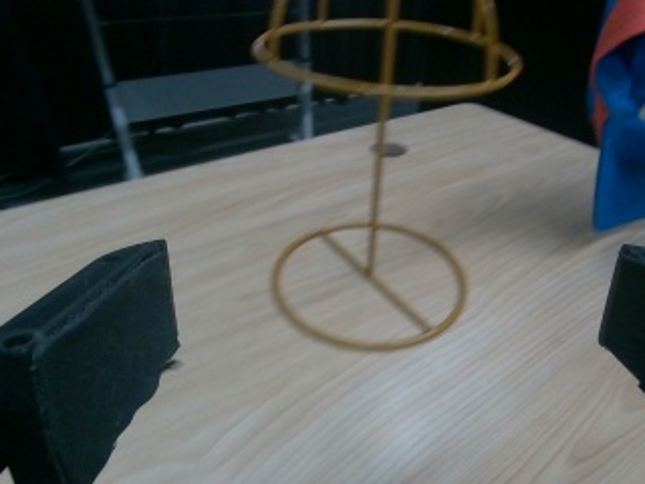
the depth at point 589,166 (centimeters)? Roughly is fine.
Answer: Estimated at 54cm.
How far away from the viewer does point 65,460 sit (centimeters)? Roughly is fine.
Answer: Estimated at 6cm.
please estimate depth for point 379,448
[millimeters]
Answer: Somewhere near 244mm.
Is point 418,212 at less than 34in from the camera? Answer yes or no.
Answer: Yes.
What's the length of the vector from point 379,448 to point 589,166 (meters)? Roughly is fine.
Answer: ~0.48m
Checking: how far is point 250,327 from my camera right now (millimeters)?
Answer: I'd say 321mm.
